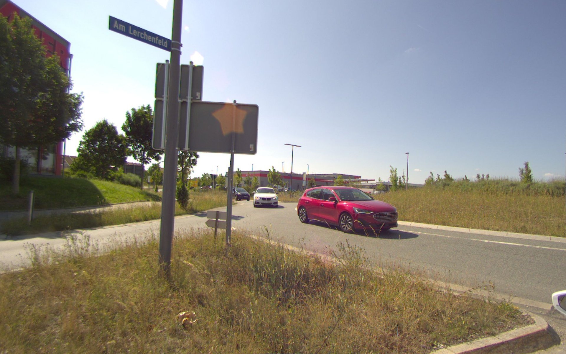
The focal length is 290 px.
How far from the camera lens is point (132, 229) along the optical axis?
876cm

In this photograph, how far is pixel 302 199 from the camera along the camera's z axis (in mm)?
11502

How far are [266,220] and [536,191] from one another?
44.6ft

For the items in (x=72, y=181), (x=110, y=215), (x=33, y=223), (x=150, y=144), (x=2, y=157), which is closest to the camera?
(x=150, y=144)

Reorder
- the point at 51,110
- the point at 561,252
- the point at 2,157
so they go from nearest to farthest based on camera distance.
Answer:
1. the point at 561,252
2. the point at 51,110
3. the point at 2,157

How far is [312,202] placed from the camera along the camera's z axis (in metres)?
10.9

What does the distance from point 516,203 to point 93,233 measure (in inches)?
605

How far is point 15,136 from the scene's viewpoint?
1370cm

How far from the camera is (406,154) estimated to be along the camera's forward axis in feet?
137

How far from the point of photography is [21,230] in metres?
8.30

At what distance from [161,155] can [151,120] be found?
6.24 feet

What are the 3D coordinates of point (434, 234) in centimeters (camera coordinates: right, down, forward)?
(452, 159, 877)

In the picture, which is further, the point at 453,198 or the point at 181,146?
the point at 453,198

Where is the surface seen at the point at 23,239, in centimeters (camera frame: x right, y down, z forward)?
(-642, 142, 713)

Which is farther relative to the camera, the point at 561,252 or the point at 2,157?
the point at 2,157

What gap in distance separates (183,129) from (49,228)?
680cm

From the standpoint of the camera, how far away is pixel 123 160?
44.9m

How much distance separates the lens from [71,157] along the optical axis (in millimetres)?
56879

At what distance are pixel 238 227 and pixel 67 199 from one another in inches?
452

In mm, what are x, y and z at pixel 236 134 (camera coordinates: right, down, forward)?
(-898, -801, 5371)

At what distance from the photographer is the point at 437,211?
38.3 ft

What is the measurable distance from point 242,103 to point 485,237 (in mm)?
7694

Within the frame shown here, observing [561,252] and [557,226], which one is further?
[557,226]
